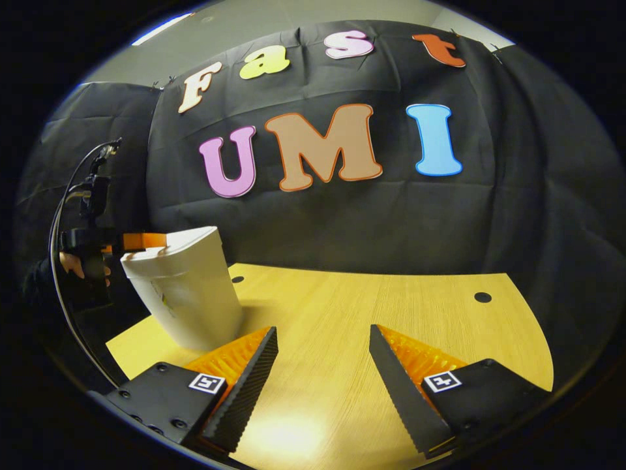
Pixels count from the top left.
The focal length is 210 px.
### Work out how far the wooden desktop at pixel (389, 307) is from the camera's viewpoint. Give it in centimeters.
Its depth is about 52.7 centimeters.

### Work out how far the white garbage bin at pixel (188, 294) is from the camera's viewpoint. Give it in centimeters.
Its depth is about 35.3 centimeters.

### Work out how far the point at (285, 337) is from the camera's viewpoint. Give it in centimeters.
Its depth is about 46.1 centimeters.

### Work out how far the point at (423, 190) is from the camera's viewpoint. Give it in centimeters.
Its depth is about 63.4 centimeters.

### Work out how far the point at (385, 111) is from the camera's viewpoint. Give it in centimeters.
Its depth is about 58.4 centimeters.

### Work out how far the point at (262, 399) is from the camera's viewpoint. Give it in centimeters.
Its depth is about 27.1 centimeters.

